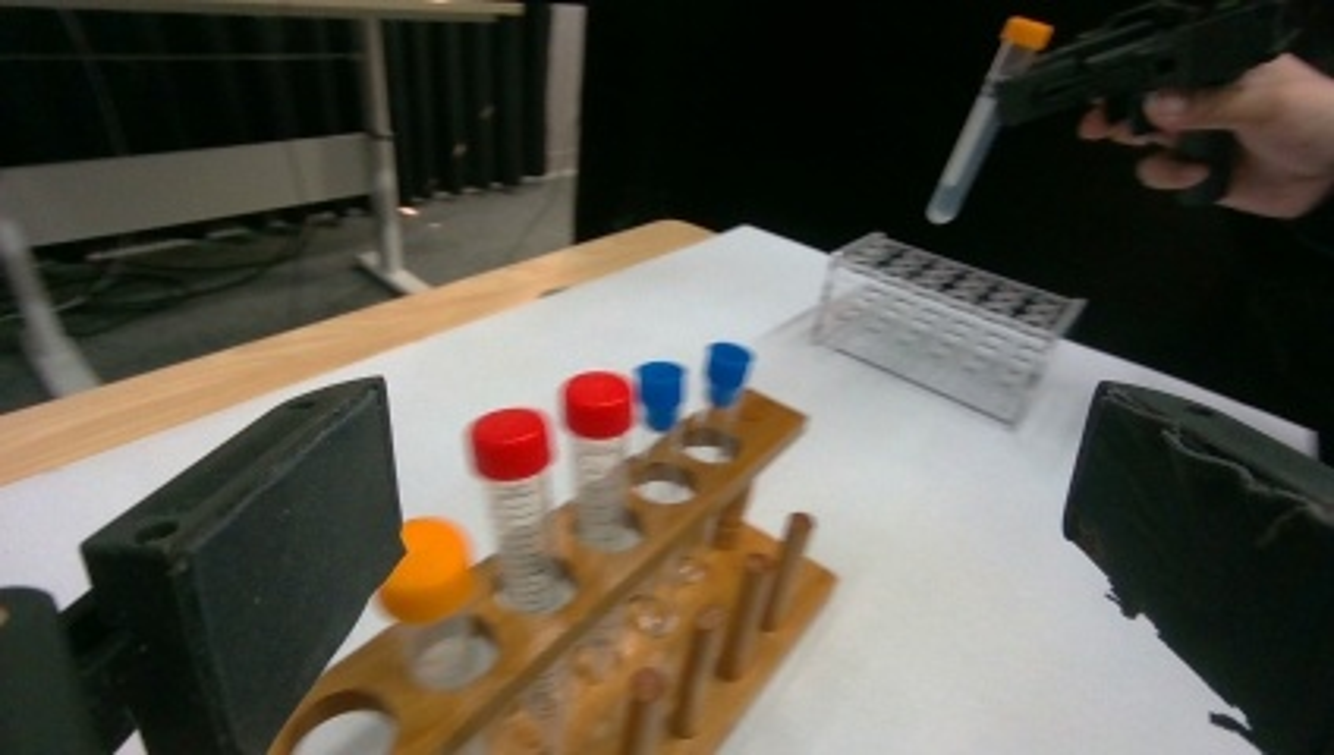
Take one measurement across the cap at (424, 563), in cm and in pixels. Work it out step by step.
True size ~ 2.3 cm
Opposite edges: (424, 520), (424, 621)
Size in pixels = 621 - 520 = 101 px
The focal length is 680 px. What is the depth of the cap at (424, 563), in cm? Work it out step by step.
Depth = focal length * true size / size in pixels = 680 * 2.3 / 101 = 15.5 cm
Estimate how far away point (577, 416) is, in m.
0.186
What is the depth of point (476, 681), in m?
0.165
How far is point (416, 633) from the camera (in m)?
0.163
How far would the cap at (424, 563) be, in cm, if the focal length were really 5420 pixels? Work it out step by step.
Depth = focal length * true size / size in pixels = 5420 * 2.3 / 101 = 123.4 cm
